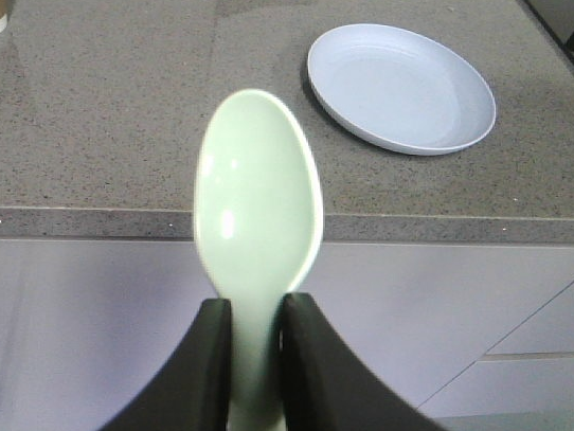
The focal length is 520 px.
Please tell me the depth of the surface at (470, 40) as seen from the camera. 0.764m
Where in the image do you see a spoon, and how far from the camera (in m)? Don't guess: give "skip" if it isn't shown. (257, 195), 0.127m
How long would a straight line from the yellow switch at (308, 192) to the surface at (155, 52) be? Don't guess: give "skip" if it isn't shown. skip
